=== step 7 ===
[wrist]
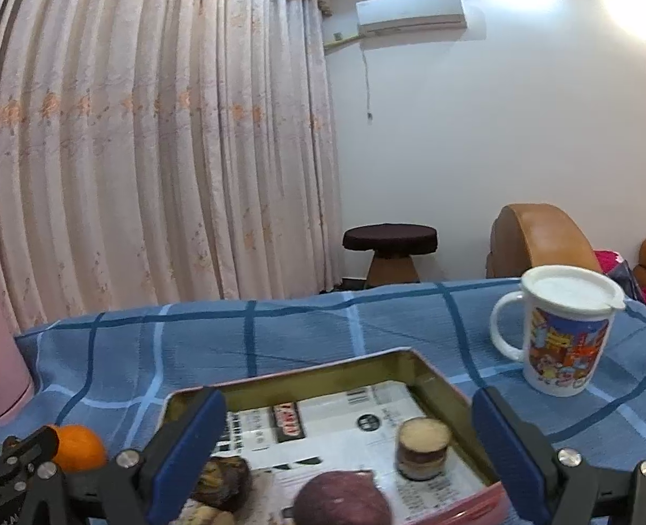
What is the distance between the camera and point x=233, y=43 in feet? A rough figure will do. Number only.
5
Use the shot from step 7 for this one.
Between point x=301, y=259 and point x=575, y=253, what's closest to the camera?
point x=575, y=253
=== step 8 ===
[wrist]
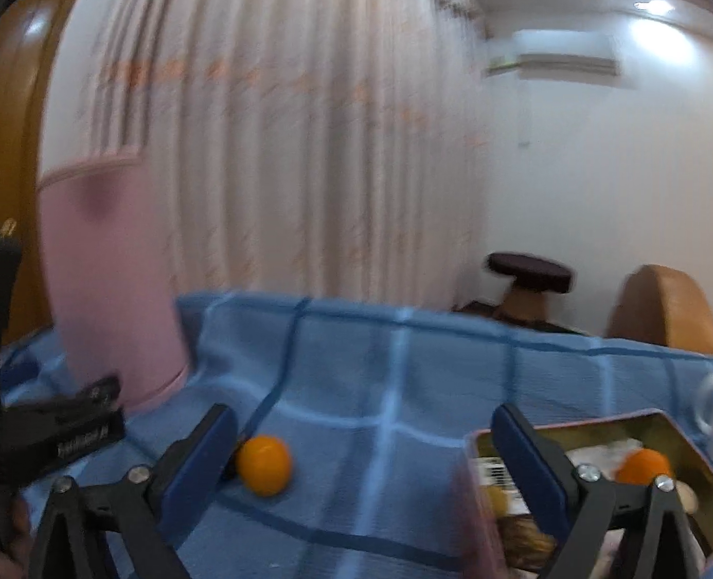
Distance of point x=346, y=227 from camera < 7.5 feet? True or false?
true
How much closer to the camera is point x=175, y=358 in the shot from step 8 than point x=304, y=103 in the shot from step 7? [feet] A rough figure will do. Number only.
6
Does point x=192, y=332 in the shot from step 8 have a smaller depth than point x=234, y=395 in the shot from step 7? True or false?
false
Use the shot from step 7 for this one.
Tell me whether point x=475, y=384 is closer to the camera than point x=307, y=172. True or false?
true
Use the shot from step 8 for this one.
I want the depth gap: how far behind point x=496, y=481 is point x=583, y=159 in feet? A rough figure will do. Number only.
5
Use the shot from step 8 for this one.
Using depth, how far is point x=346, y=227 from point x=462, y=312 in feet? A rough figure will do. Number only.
5
